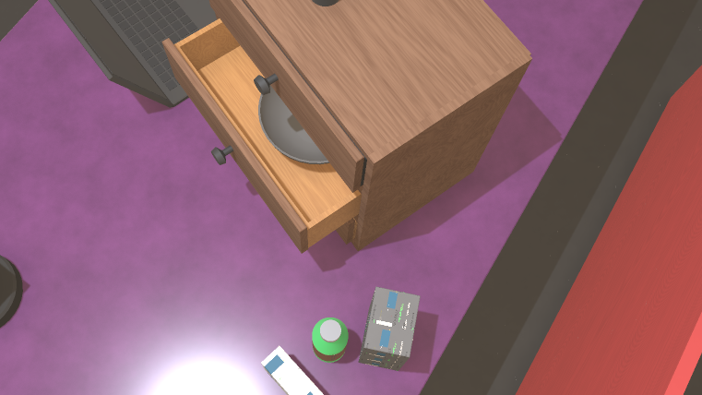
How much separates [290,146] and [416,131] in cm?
29.6

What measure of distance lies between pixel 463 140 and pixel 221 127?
0.343 meters

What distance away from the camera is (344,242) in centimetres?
124.1

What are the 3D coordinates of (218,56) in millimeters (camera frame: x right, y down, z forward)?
(-212, -225, 1198)

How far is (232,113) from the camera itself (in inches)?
46.14

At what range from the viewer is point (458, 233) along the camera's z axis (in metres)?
1.268

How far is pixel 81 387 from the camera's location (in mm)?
1162

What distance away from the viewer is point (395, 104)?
0.913m

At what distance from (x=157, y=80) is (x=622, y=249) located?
1021 millimetres

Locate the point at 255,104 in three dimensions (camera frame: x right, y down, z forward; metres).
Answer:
(-0.150, -0.145, 1.178)

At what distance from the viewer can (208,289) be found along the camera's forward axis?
1.220m

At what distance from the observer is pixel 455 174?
4.042ft

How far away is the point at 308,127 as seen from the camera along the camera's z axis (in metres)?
1.005

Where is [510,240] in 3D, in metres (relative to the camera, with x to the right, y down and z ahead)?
(0.417, 0.112, 1.972)

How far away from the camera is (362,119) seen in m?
0.904

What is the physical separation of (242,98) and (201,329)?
37.1 centimetres
